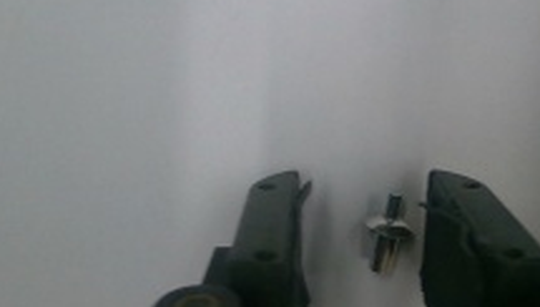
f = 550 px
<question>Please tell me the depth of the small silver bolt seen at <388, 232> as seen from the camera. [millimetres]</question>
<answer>I'd say 107 millimetres.</answer>
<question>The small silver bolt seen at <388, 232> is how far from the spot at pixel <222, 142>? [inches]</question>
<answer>That's roughly 1.5 inches.</answer>
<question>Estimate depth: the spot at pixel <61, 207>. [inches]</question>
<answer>I'd say 4.5 inches.</answer>
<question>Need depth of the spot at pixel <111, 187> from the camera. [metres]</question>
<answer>Looks like 0.114 metres.</answer>
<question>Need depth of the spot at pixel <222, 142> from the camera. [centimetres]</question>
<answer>11.2 centimetres from the camera.</answer>
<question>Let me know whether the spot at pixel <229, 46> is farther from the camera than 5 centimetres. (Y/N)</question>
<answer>Y.</answer>
